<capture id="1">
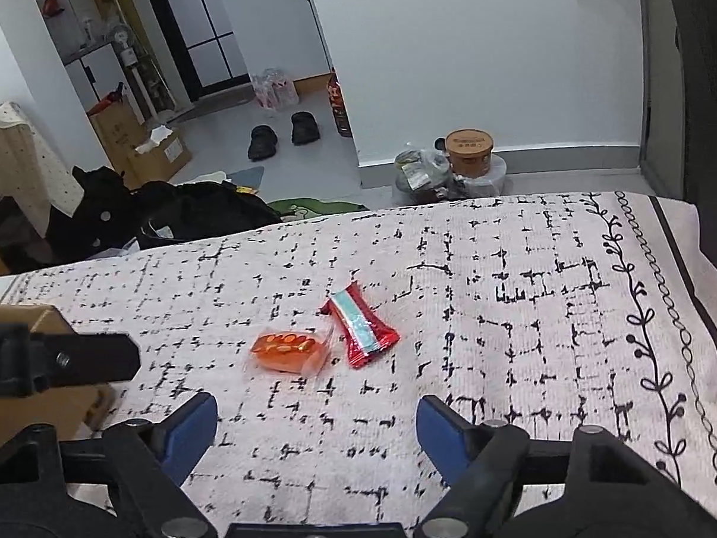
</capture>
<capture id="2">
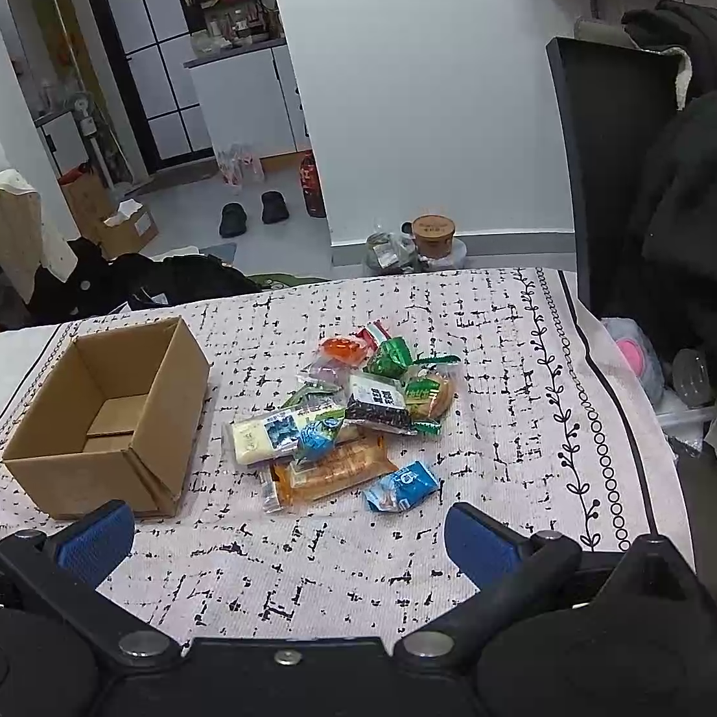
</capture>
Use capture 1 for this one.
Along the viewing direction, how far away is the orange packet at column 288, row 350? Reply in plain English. Close to 0.278 m.
